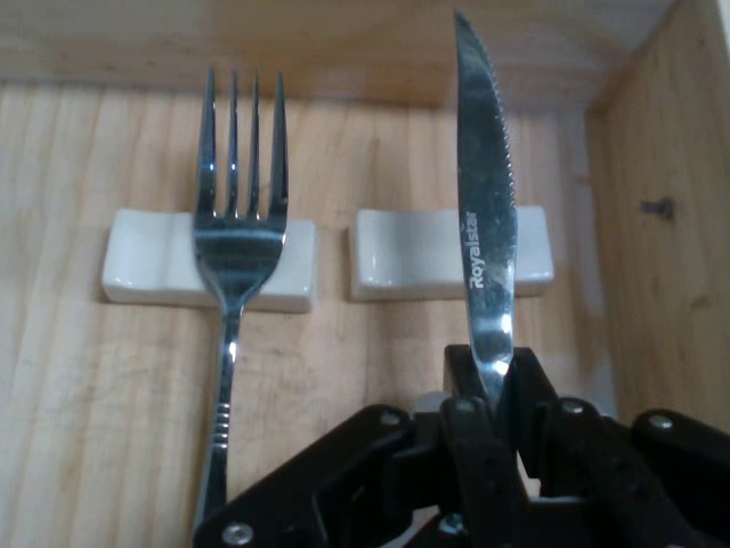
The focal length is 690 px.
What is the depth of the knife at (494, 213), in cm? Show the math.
Actual size ≈ 1.5 cm
Edge pixels: (458, 215), (515, 213)
Size in pixels = sqrt((515 - 458)^2 + (215 - 213)^2) = 57 px
Depth = focal length * actual size / size in pixels = 690 * 1.5 / 57 = 18.2 cm
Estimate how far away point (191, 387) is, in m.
0.241
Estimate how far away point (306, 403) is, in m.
0.241
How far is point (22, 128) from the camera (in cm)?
27.4
